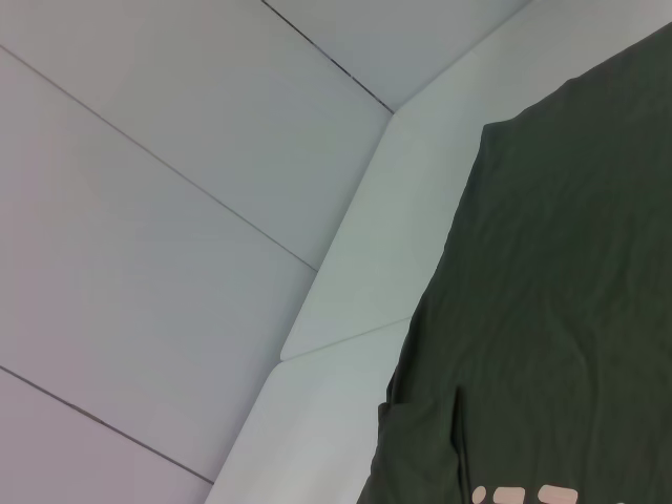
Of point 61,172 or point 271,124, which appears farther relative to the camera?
point 271,124

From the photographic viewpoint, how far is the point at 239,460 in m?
0.912

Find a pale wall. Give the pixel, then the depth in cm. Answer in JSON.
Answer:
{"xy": [159, 210], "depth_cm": 102.4}

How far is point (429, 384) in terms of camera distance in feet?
1.981

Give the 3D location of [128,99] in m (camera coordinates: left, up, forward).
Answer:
(0.347, 0.252, 1.041)

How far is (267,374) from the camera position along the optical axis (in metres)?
1.043

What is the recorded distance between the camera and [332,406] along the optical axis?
2.497 feet

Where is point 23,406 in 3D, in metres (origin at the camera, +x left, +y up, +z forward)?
(0.428, -0.205, 0.863)

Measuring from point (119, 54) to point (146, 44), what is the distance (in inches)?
2.01

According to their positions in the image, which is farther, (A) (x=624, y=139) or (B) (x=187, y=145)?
(B) (x=187, y=145)

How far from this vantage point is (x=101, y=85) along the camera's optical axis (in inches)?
40.27

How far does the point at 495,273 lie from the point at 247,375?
0.537 m

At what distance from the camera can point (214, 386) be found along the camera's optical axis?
3.273 feet

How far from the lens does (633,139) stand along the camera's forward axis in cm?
56.1

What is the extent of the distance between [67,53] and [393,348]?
2.317 feet

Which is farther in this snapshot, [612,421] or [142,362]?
[142,362]

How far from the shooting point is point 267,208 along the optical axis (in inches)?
44.23

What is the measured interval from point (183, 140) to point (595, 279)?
77.1 cm
